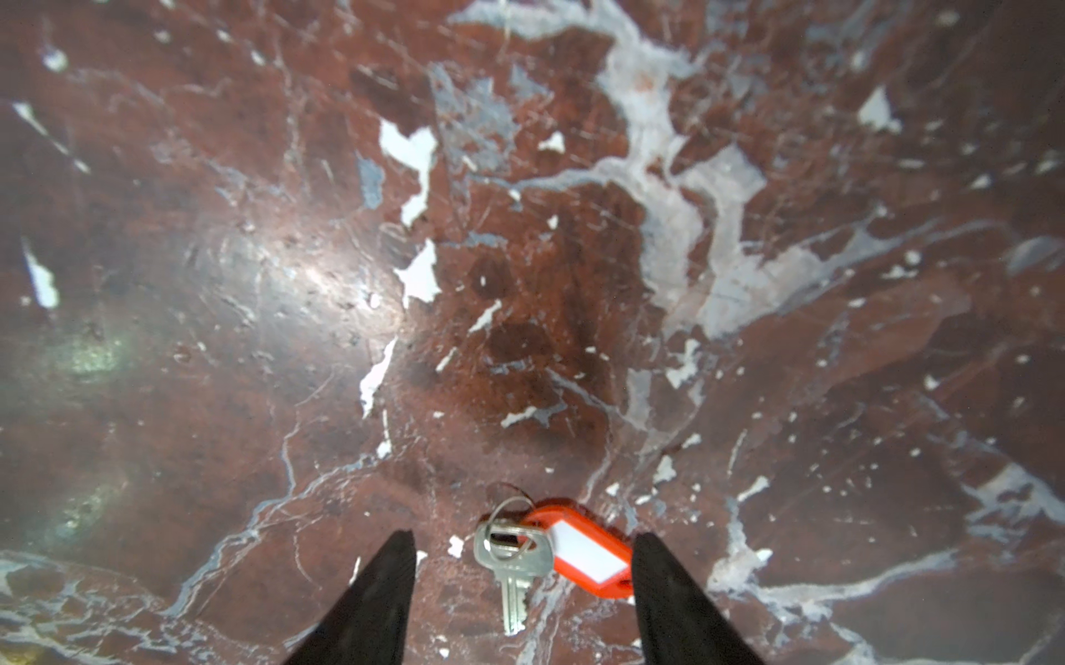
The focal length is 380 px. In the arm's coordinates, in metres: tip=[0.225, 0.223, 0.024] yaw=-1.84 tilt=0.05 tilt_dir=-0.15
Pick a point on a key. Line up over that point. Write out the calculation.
Key: at (516, 564)
Going straight down, the gripper lands at: (515, 495)
Gap right in the image ≈ 0.001 m
Gap up in the image ≈ -0.025 m
Image right, in the arm's axes = (cos(yaw), sin(yaw)) = (cos(-1.84), sin(-1.84)) = (-0.266, -0.964)
Image up, in the arm's axes = (-sin(yaw), cos(yaw)) = (0.964, -0.266)
Move = gap right × image right + gap up × image up = 0.001 × (-0.266, -0.964) + (-0.025) × (0.964, -0.266) = (-0.024, 0.006) m
Target = tip + move = (0.225, 0.223) + (-0.024, 0.006) = (0.201, 0.229) m
Distance to move = √((-0.024)² + 0.006²) = 0.025 m
Already lined up (within 0.02 m)? 0.025 ≥ 0.02, so no
